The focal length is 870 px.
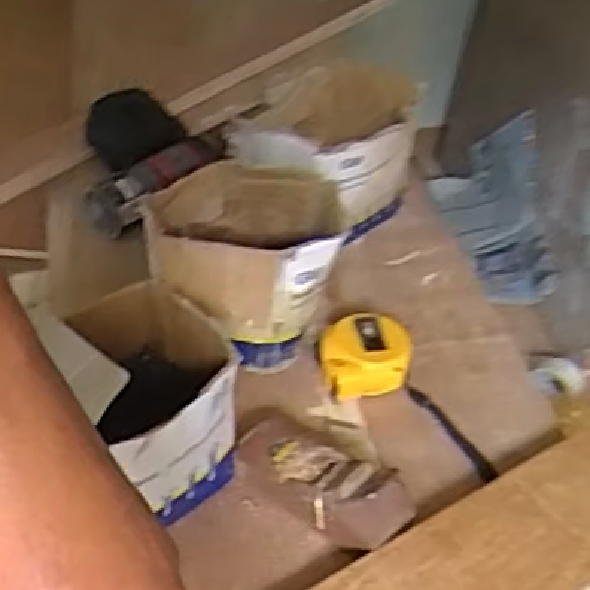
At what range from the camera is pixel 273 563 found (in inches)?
19.30

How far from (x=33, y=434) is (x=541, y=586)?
13.84 inches

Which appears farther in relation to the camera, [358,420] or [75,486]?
[358,420]

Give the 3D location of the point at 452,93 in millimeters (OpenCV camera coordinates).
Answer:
(401, -519, 2336)

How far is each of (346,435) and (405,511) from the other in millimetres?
78

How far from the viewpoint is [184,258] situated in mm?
562

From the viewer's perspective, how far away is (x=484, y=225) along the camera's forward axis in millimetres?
2025

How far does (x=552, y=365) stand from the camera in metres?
1.661

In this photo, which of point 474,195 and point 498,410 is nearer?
point 498,410

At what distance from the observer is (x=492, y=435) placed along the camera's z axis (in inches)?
22.90

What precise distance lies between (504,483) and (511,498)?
1.1 centimetres

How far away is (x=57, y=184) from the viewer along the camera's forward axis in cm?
82.2

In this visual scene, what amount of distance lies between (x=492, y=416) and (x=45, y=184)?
1.548ft

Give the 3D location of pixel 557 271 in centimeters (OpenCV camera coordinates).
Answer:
(51.0, -4.2, 176.4)

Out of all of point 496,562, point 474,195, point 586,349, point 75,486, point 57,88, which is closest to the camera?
point 75,486

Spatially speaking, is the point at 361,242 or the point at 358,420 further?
the point at 361,242

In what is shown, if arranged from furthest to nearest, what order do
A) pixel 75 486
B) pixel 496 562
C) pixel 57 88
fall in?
pixel 57 88
pixel 496 562
pixel 75 486

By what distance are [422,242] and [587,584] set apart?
340mm

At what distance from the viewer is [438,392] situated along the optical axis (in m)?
0.615

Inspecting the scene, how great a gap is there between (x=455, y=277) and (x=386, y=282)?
0.053m

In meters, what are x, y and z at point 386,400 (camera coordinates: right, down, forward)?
(0.062, 0.072, 0.597)

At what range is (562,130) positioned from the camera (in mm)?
1721

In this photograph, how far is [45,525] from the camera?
0.666 ft
